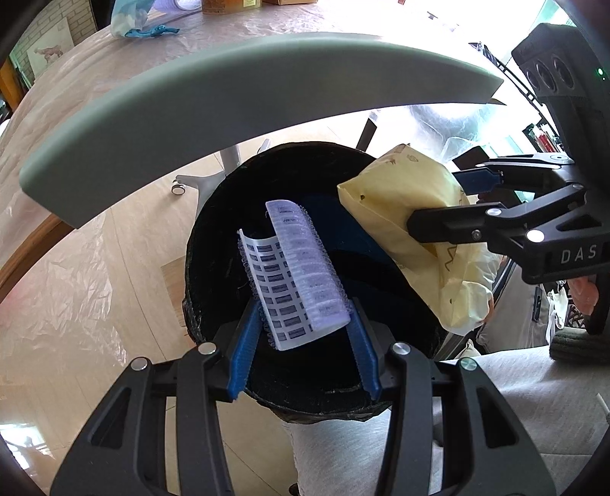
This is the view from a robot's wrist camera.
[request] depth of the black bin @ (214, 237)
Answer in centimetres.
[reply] approximately 18.1 centimetres
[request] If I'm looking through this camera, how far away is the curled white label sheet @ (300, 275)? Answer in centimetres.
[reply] approximately 10.1 centimetres
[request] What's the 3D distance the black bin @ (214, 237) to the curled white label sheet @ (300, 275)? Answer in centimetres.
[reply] approximately 10.9 centimetres
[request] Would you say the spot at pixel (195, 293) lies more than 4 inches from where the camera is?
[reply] yes
